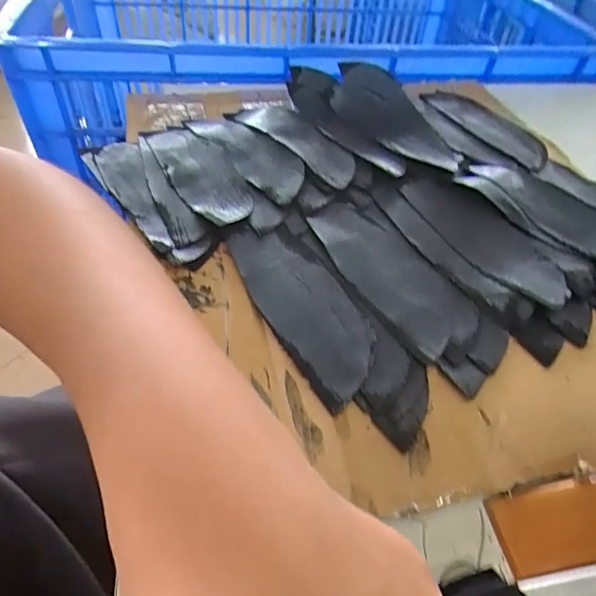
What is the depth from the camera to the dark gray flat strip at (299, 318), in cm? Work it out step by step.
Edge pixels: (237, 227), (356, 393)
Actual span across the view ≈ 11.4 cm
Span in the image = √((356 − 237)² + (393 − 227)²) = 204 px
Focal length ≈ 460 px
Depth = focal length × actual span / span in the image = 460 × 11.4 / 204 = 25.7 cm
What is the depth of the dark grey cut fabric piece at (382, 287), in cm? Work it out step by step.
Edge pixels: (324, 207), (447, 343)
Actual span across the view ≈ 11.0 cm
Span in the image = √((447 − 324)² + (343 − 207)²) = 183 px
Depth = focal length × actual span / span in the image = 460 × 11.0 / 183 = 27.7 cm
